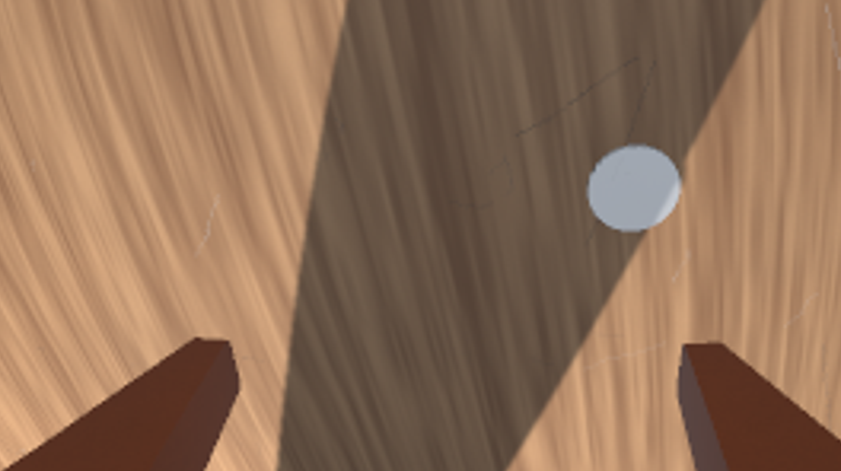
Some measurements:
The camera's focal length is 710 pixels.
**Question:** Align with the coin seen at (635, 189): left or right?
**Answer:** Right.

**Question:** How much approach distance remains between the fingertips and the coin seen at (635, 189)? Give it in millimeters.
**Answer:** ~80 millimeters.

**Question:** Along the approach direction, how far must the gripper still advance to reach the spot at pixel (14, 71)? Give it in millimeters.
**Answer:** ~81 millimeters.

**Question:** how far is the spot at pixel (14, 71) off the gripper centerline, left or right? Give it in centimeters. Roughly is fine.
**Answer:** 13 centimeters left.

